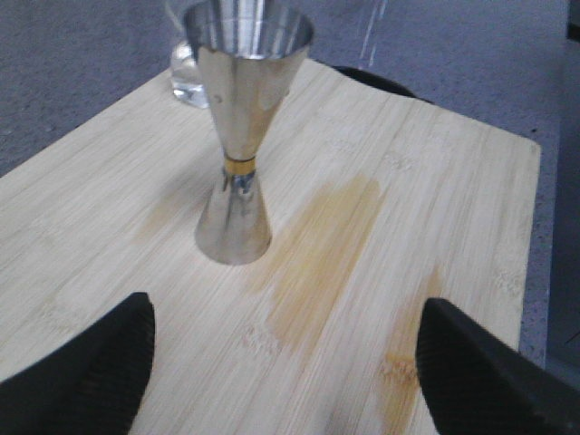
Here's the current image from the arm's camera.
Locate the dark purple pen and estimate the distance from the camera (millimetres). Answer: I can't find the dark purple pen in this picture.
If the jaws kept going straight ahead, would they pass within 20 mm of the steel jigger at 243,136? Reply YES or NO. Answer: NO
